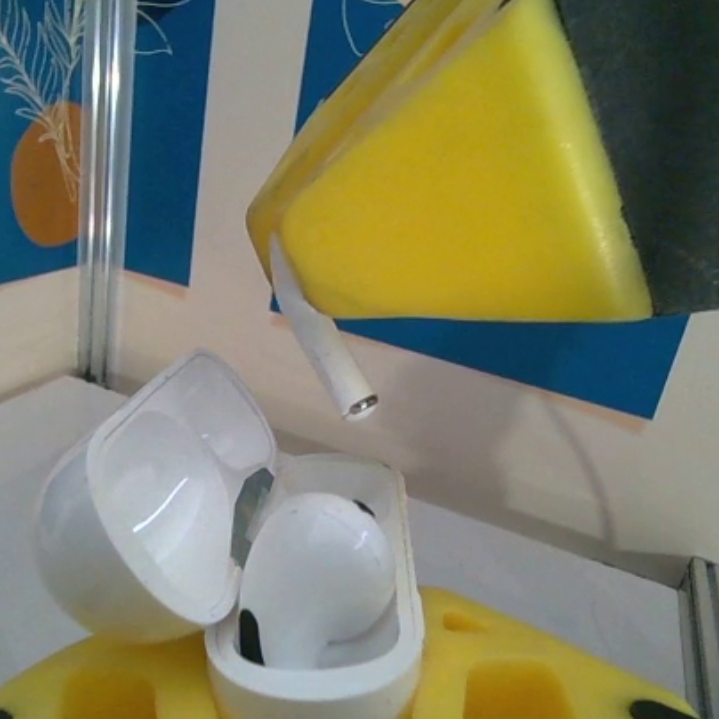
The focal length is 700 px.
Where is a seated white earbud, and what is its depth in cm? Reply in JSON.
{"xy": [317, 581], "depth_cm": 6.4}
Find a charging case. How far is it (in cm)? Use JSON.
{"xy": [139, 536], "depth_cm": 6.3}
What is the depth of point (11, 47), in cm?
68.8
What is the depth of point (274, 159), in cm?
75.8
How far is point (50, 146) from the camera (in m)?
0.77
